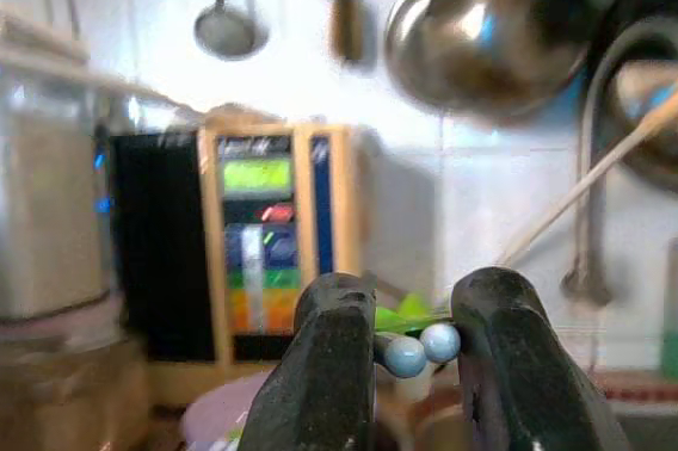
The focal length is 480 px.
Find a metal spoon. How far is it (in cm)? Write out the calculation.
Position in the image: (225, 31)
Edge pixels: (208, 8), (244, 57)
Span in pixels = sqrt((244 - 208)**2 + (57 - 8)**2) = 61 px
Physical span ~ 7.0 cm
Distance = focal length * physical span / span in pixels = 480 * 7.0 / 61 = 55.1 cm
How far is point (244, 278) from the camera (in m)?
0.452
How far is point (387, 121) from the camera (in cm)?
58.9
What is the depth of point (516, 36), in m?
0.458
